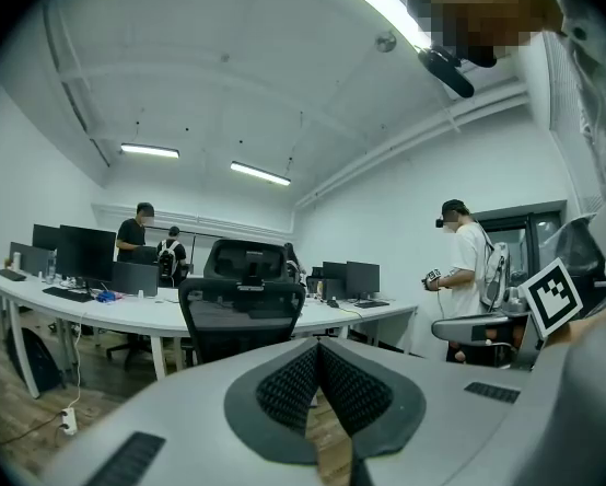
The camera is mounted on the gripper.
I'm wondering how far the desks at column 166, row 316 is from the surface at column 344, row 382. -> Just about 3.6 feet.
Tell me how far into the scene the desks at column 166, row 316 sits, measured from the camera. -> Roughly 2.4 feet from the viewpoint.
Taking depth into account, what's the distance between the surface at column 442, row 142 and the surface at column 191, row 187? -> Roughly 16.6 feet in a straight line.
